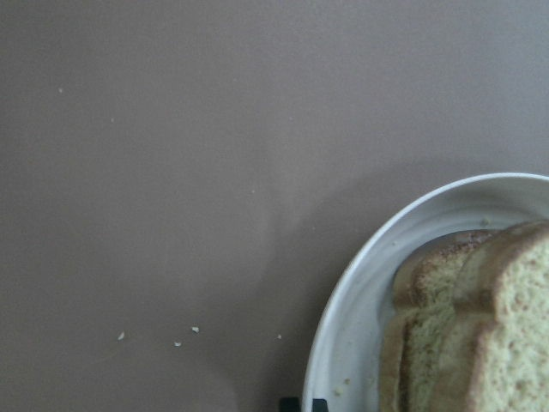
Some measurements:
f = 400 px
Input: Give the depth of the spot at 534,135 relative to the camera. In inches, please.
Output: 7.9 in, roughly.
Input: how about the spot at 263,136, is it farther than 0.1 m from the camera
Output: Yes
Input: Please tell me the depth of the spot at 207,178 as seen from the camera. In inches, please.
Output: I'd estimate 6.4 in.
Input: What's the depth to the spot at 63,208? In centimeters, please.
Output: It's 15.0 cm away.
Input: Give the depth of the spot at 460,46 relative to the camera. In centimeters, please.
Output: 19.3 cm, roughly.
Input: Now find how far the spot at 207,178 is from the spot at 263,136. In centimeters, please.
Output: Straight line: 3.0 cm.
